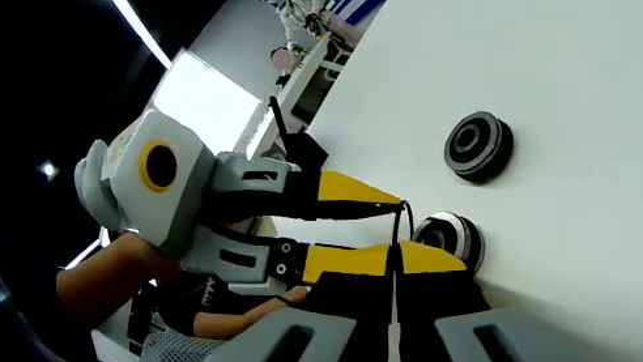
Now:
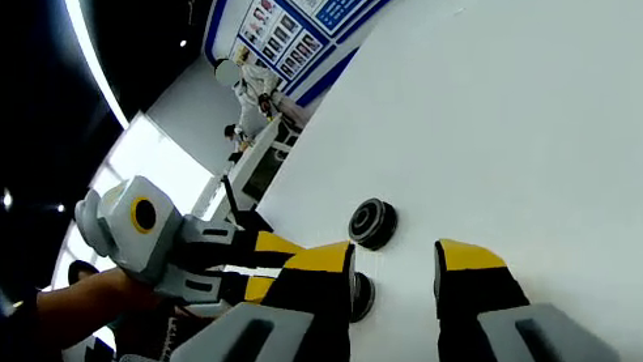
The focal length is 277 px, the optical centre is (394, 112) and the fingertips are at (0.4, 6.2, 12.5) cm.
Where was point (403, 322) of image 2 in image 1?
[526, 277]
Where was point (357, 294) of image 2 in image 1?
[468, 246]
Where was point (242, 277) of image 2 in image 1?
[299, 246]
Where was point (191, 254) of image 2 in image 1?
[229, 204]
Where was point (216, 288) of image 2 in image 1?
[262, 262]
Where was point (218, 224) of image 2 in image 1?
[264, 163]
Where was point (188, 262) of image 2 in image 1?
[226, 215]
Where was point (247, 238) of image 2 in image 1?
[305, 183]
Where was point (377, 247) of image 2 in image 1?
[487, 180]
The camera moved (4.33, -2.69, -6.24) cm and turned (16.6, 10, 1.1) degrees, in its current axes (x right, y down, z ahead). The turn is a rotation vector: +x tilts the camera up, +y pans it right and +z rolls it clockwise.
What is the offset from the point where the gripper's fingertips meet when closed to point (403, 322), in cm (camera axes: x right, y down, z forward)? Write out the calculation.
In image 1: (526, 277)
Lens distortion: too large to triangulate
Estimated depth: about 13.7 cm
Right of the camera: about 0.5 cm
Down from the camera: about 13.1 cm
From the fingertips = (right, down, depth) - fingertips = (0.5, 13.1, 13.7) - (0.4, 6.2, 12.5) = (0.1, 6.9, 1.2) cm
Between the fingers? no
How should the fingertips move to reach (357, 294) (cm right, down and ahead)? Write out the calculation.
In image 1: (468, 246)
Lens distortion: too large to triangulate
Estimated depth: about 16.2 cm
Right of the camera: about -2.6 cm
Down from the camera: about 12.7 cm
From the fingertips = (right, down, depth) - fingertips = (-2.6, 12.7, 16.2) - (0.4, 6.2, 12.5) = (-3.0, 6.5, 3.7) cm
Between the fingers? no
